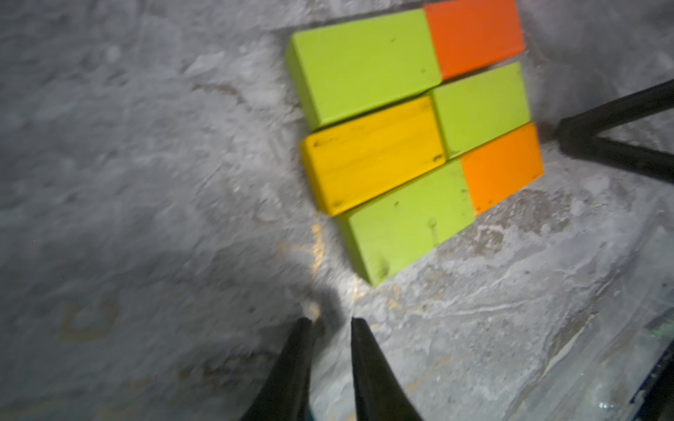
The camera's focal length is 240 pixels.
| the orange brick @ x=504, y=164 depth along approach from the gripper tips | 4.9 cm. |
| gripper advance to level with the lime green brick @ x=359, y=65 | 4.1 cm. |
| gripper translation to the yellow block @ x=363, y=156 | 1.2 cm right, then 6.0 cm up, then 2.7 cm forward. |
| wrist image vertical delta from the gripper axis to the orange brick @ x=504, y=164 | 5.0 cm up. |
| jaw alignment to the lime green brick @ x=359, y=65 | 1.0 cm right, then 9.0 cm up. |
